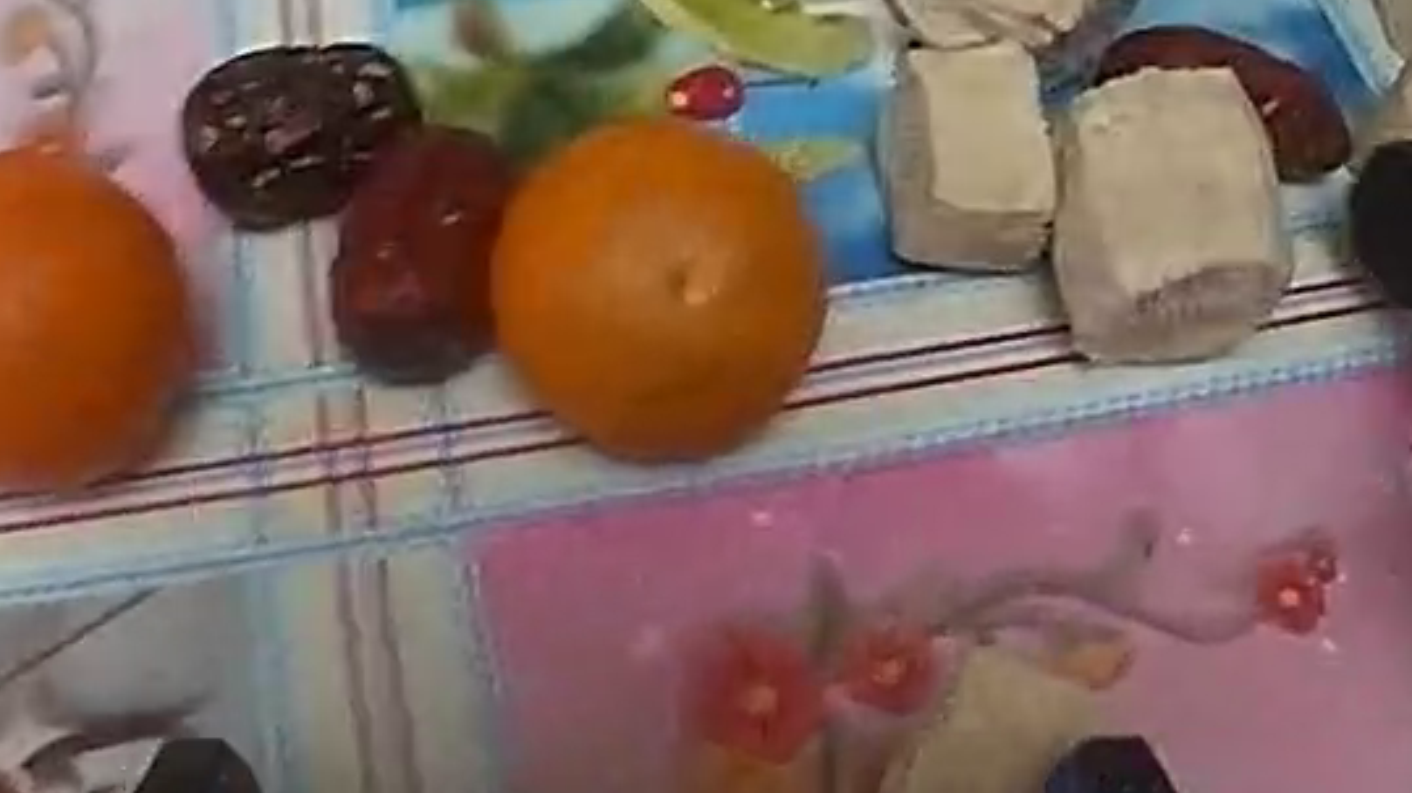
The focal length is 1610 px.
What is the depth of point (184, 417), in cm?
15.9
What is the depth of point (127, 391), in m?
0.141
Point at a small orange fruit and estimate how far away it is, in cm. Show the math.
Location: (664, 291)
Edges: (658, 119), (658, 459)
Apparent size = 459 - 119 = 340 px
Actual size ≈ 3.1 cm
Depth = focal length · actual size / apparent size = 1610 · 3.1 / 340 = 14.7 cm
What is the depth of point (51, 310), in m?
0.136
